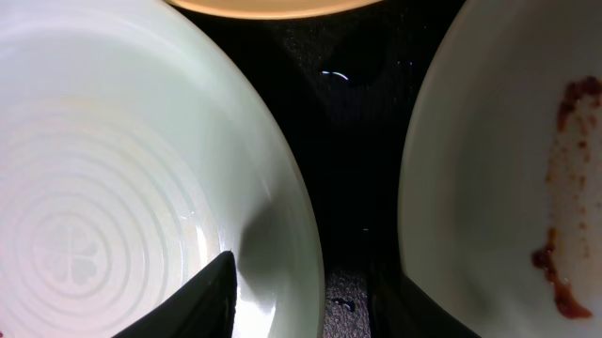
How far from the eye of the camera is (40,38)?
0.098 meters

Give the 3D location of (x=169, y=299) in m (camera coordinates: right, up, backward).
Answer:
(-0.027, -0.028, -0.064)

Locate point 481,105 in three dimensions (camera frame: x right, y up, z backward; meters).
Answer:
(0.048, 0.016, -0.079)

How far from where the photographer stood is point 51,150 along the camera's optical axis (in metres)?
0.106

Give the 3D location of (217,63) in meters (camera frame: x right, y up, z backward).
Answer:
(-0.023, 0.030, -0.086)

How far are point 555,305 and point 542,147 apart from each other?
0.144 ft

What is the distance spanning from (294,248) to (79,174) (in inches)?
3.15

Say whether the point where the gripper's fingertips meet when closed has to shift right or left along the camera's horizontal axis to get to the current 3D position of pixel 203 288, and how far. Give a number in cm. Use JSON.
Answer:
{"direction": "left", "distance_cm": 2.1}

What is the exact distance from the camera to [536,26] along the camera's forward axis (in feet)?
0.239

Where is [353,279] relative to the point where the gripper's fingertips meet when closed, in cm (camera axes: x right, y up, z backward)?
(1.8, -0.1, -0.4)

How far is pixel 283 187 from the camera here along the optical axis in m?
0.089

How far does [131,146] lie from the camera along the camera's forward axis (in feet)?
0.333

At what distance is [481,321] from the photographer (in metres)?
0.086

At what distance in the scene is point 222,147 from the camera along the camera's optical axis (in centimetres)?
9.5

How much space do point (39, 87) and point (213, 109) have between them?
64 mm

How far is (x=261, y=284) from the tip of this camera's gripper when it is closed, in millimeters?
12

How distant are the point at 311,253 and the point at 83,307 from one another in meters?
0.091

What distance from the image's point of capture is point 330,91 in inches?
3.77

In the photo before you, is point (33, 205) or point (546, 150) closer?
point (546, 150)

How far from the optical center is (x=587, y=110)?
0.251 feet

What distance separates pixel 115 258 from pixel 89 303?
21 millimetres

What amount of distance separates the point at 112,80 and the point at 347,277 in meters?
0.100
